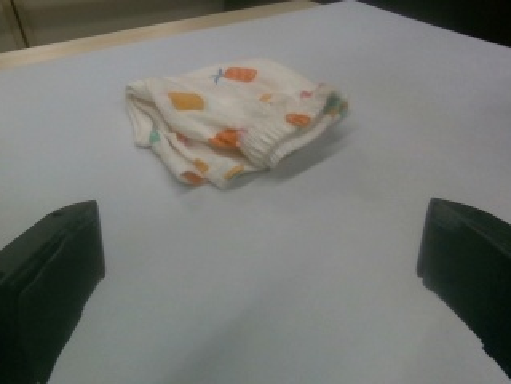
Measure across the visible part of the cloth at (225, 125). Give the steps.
Physical span ≈ 15.5 cm
Opposite edges: (136, 143), (346, 102)
Span in the image = √((346 − 136)² + (143 − 102)²) = 214 px
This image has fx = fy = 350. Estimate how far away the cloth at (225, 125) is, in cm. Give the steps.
Distance = focal length × physical span / span in the image = 350 × 15.5 / 214 = 25.4 cm
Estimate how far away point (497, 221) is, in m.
0.078
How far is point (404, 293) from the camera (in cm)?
17.4
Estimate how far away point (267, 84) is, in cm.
30.1
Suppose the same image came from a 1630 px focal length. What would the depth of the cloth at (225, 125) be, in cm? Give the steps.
Distance = focal length × physical span / span in the image = 1630 × 15.5 / 214 = 118.1 cm
